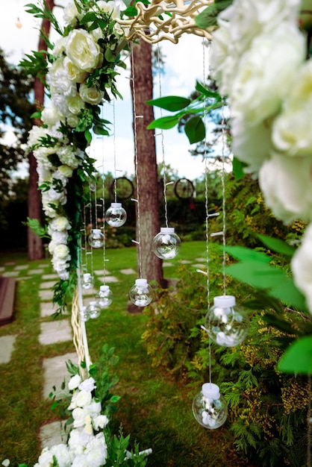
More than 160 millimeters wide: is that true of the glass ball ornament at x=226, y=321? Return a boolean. false
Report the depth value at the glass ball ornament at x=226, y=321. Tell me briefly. Its depth is about 851 millimeters.
